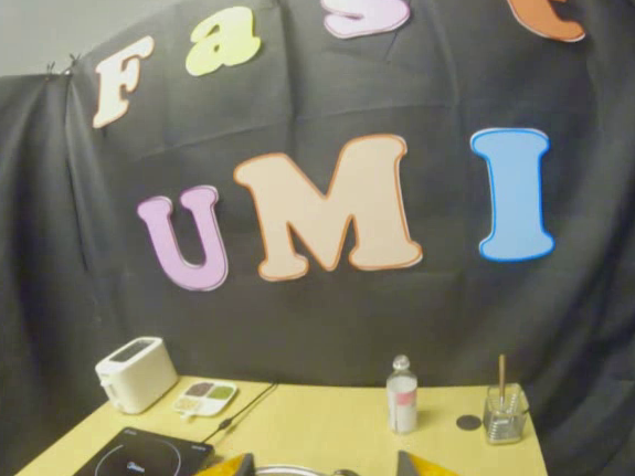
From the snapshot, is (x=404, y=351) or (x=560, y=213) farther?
(x=404, y=351)

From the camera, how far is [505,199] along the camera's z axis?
2.060ft

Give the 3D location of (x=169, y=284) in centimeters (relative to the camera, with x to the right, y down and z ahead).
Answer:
(-40.0, 12.8, 89.2)

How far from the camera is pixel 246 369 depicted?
34.25 inches

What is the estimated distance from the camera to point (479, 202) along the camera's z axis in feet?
2.119

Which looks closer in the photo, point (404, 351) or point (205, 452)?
point (205, 452)

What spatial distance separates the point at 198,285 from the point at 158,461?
49.8cm

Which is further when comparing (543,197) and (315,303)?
(315,303)

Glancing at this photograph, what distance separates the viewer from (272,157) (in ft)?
2.472

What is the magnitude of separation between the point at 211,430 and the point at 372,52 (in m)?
1.027

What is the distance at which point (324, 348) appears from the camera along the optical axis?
2.609ft

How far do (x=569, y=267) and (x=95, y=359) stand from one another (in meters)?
1.481

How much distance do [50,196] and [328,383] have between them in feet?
3.758

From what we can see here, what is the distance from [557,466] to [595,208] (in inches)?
31.38

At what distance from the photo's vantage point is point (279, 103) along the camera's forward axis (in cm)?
73.8

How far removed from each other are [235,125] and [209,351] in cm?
66.9

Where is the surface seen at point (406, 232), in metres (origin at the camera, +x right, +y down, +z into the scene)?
(0.179, -0.017, 0.699)

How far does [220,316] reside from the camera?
2.824 feet

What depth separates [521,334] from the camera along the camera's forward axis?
0.652 m

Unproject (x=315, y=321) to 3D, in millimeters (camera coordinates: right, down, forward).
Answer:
(-5, 217, 789)

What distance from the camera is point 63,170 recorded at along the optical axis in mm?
1008
